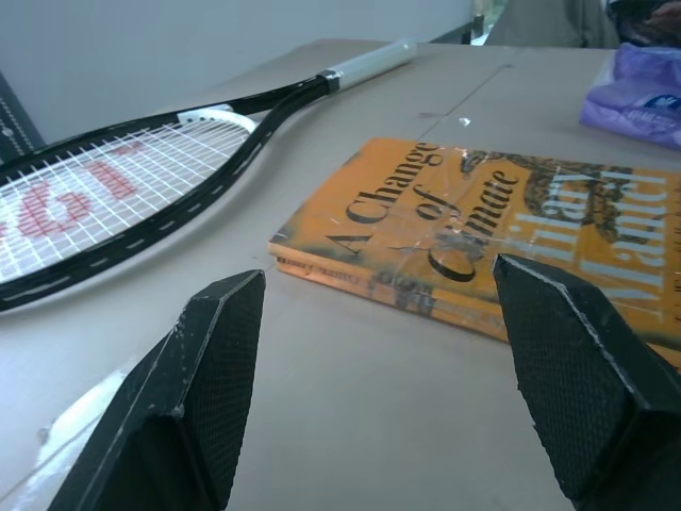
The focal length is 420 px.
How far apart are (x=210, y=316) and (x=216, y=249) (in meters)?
0.227

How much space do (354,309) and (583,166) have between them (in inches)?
6.48

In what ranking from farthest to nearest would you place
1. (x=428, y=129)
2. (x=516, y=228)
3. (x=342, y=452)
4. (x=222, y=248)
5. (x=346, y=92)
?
(x=346, y=92) → (x=428, y=129) → (x=222, y=248) → (x=516, y=228) → (x=342, y=452)

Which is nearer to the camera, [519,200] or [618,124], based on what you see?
[519,200]

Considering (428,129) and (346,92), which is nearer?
(428,129)

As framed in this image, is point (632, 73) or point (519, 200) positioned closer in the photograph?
point (519, 200)

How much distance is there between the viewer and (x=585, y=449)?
0.066m

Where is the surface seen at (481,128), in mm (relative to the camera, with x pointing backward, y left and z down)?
(-389, -130, -120)

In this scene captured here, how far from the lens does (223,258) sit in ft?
0.923

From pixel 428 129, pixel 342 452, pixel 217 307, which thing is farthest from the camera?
pixel 428 129

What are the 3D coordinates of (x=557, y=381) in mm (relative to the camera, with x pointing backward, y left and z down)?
(-75, -39, 22)

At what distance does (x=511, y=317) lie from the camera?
0.100m

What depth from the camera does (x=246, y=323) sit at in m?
0.089

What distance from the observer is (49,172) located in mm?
410

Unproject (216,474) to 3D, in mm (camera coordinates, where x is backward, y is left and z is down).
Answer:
(-68, 20, 36)

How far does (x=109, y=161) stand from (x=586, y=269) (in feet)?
1.379

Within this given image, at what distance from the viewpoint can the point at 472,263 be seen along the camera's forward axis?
0.675ft

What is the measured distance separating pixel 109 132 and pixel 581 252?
0.462m

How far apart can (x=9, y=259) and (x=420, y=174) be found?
29.2 cm

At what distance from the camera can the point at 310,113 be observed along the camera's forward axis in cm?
48.1

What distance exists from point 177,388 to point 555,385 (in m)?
0.064

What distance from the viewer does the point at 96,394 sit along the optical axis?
0.670 ft

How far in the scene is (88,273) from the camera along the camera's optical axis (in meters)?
0.267
